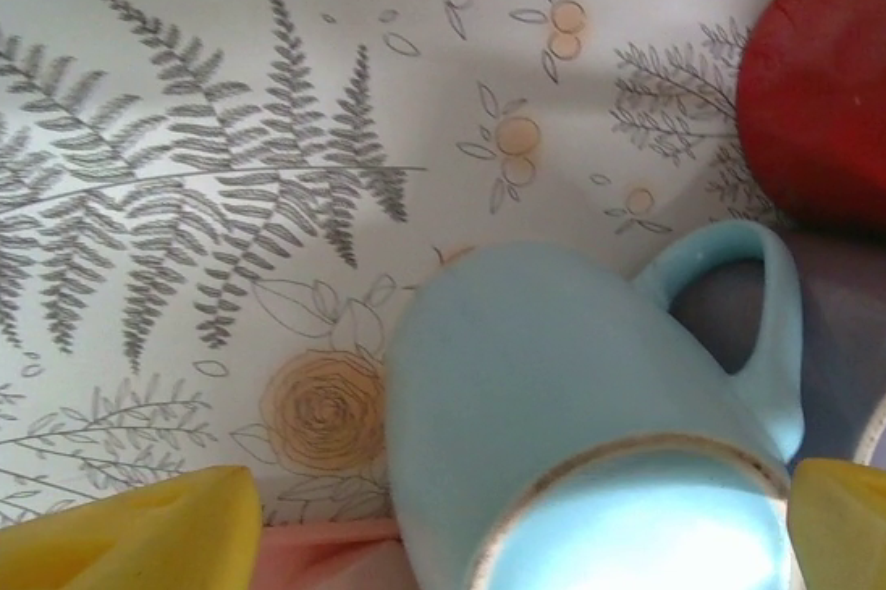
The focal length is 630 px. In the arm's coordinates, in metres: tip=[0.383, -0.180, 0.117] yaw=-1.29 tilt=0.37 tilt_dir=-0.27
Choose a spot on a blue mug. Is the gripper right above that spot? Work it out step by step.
Blue mug: pixel (590, 482)
Where the gripper would land: (523, 491)
Error right in the picture ≈ 0.009 m
Error up in the picture ≈ 0.003 m
Picture right, in the arm's axes = (cos(yaw), sin(yaw)) = (cos(-1.29), sin(-1.29)) = (0.277, -0.961)
Picture up, in the arm's axes = (-sin(yaw), cos(yaw)) = (0.961, 0.277)
Move = error right × picture right + error up × picture up = 0.009 × (0.277, -0.961) + 0.003 × (0.961, 0.277) = (0.005, -0.008) m
Target = tip + move = (0.383, -0.180) + (0.005, -0.008) = (0.388, -0.188) m
Length of the move = √(0.005² + (-0.008)²) = 0.009 m
Lined up (within 0.02 m)? 0.009 < 0.02, so yes
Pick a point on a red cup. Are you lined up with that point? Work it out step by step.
Red cup: pixel (881, 94)
Where the gripper would land: (523, 491)
Error right in the picture ≈ 0.092 m
Error up in the picture ≈ 0.063 m
Picture right, in the arm's axes = (cos(yaw), sin(yaw)) = (cos(-1.29), sin(-1.29)) = (0.277, -0.961)
Picture up, in the arm's axes = (-sin(yaw), cos(yaw)) = (0.961, 0.277)
Move = error right × picture right + error up × picture up = 0.092 × (0.277, -0.961) + 0.063 × (0.961, 0.277) = (0.086, -0.071) m
Target = tip + move = (0.383, -0.180) + (0.086, -0.071) = (0.469, -0.251) m
Length of the move = √(0.086² + (-0.071)²) = 0.112 m
Lined up (within 0.02 m)? 0.112 ≥ 0.02, so no
